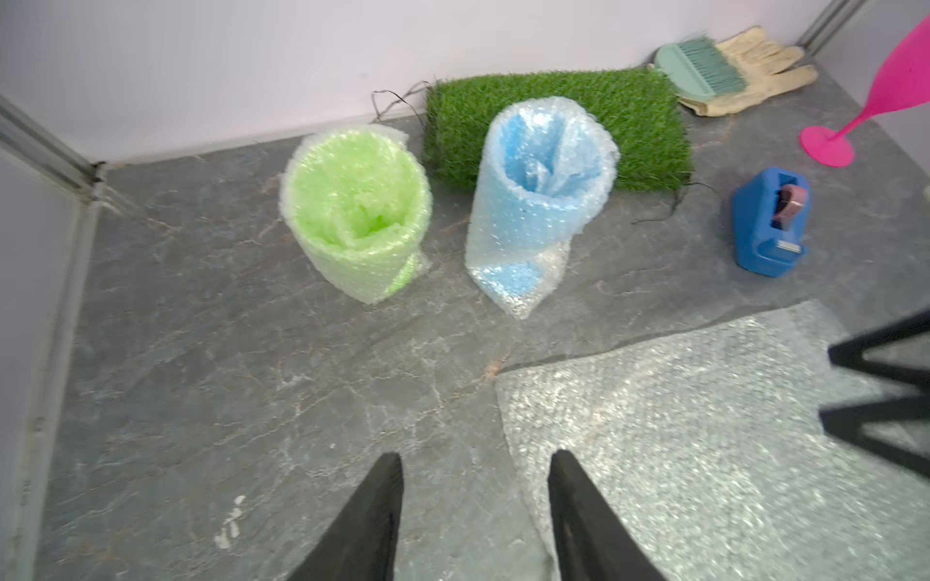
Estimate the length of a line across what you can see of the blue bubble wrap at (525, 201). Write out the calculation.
Actual size ≈ 18.2 cm
Endpoints: (478, 285), (580, 106)
Apparent size = sqrt((580 - 478)^2 + (285 - 106)^2) = 206 px
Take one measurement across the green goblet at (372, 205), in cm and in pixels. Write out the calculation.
Actual size ≈ 9.1 cm
Endpoints: (297, 241), (427, 180)
Apparent size = sqrt((427 - 297)^2 + (241 - 180)^2) = 144 px
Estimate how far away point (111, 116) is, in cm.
41.4
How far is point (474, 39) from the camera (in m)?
0.455
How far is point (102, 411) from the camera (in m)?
0.315
